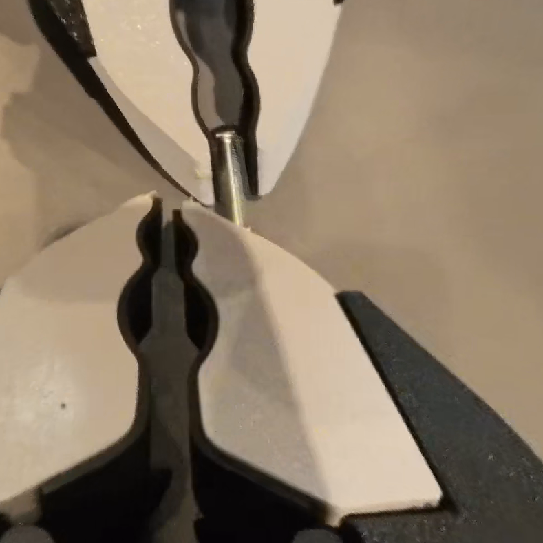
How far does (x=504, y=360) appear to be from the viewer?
205mm

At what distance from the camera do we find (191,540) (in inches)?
5.55

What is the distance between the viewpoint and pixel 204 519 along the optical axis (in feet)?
0.469

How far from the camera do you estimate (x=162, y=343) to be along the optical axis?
0.154 metres

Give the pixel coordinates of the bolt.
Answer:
(228, 184)

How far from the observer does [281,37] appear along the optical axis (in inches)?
5.66

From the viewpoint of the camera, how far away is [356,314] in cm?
9.5
